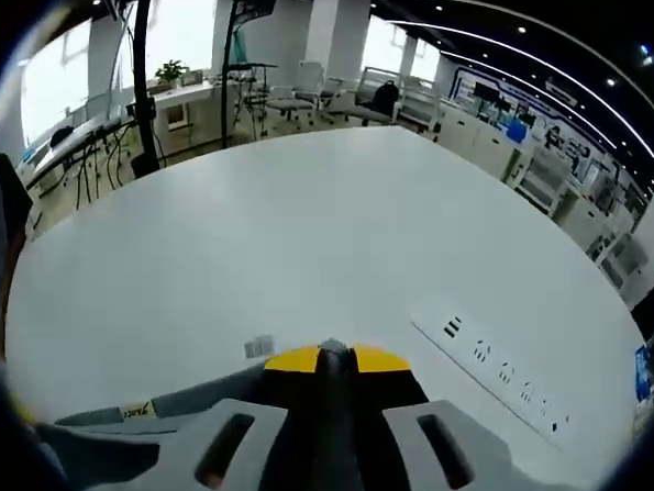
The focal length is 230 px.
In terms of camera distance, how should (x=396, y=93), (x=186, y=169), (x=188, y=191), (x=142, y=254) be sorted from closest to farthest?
(x=142, y=254)
(x=188, y=191)
(x=186, y=169)
(x=396, y=93)

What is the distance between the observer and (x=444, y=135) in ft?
7.15

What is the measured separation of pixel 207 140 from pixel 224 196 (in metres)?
2.75

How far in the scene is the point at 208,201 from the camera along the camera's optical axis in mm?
295

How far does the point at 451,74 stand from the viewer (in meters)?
4.49

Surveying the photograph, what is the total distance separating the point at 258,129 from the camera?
280.1 cm

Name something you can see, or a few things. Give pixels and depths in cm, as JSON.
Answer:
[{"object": "white power strip", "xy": [491, 374], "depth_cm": 15.9}]

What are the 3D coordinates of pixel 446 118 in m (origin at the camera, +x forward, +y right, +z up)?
(2.089, 1.355, 1.448)

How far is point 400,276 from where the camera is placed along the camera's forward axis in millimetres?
240

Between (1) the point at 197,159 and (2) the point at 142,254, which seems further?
(1) the point at 197,159

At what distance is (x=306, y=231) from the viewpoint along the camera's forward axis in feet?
0.90

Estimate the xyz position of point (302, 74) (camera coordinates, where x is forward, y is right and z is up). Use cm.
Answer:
(262.3, -34.9, 242.8)

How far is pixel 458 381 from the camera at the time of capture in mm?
156

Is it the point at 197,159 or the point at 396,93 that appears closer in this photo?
the point at 197,159

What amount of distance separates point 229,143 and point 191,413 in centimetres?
285.5

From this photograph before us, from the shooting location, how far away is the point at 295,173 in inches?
14.77

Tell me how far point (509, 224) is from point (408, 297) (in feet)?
1.10

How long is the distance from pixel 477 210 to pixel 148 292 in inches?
20.57
